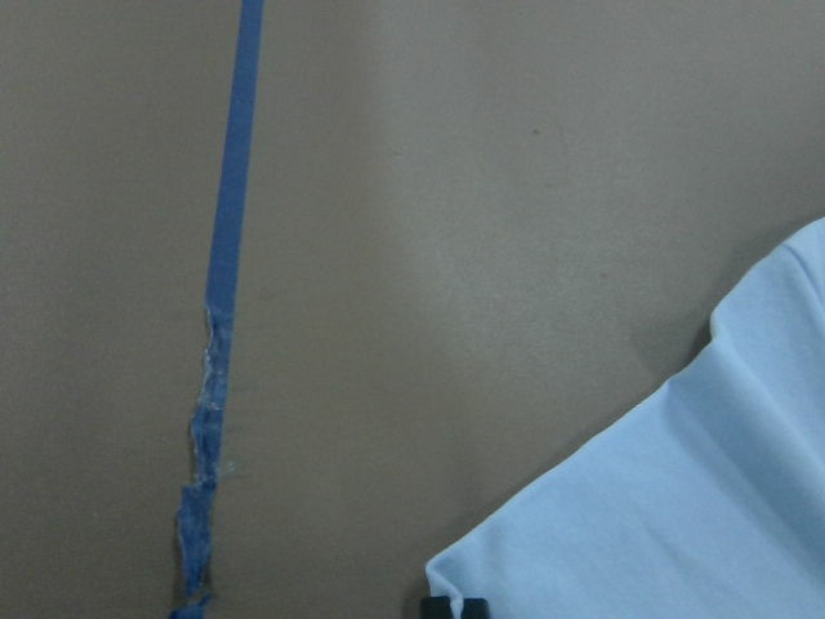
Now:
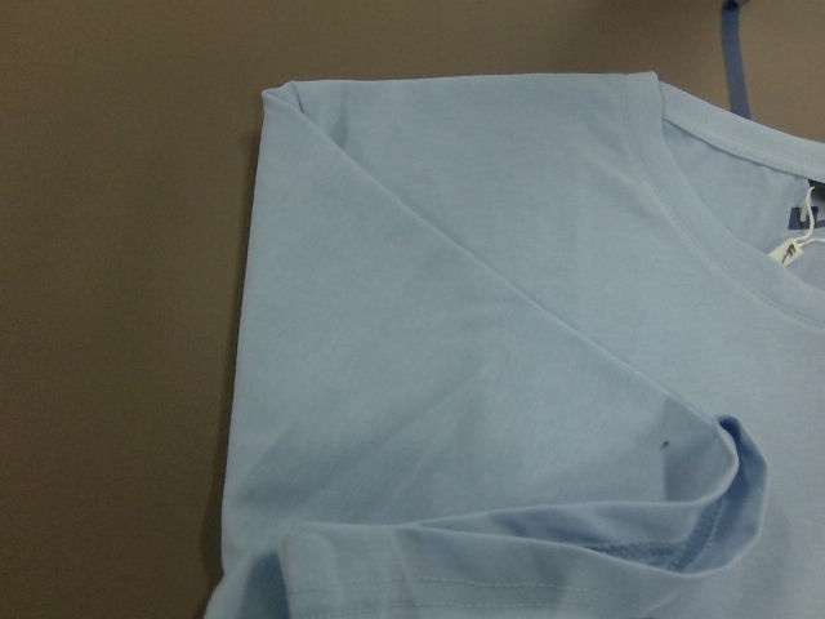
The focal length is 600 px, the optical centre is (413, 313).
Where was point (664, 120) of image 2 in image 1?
out of view
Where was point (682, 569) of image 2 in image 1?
out of view
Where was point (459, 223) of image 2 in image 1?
out of view
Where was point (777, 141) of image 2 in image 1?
out of view
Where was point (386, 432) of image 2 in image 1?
out of view
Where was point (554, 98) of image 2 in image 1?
out of view
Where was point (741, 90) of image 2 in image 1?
out of view
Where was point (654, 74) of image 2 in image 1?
out of view
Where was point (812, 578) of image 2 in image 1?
out of view
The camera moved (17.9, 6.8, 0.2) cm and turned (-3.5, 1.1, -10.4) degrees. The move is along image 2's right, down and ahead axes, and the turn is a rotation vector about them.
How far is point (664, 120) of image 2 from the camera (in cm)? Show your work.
Match in image 1: out of view, so can't triangulate
Estimated depth ≈ 26.2 cm
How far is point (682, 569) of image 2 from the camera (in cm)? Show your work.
Match in image 1: out of view, so can't triangulate
Estimated depth ≈ 18.1 cm
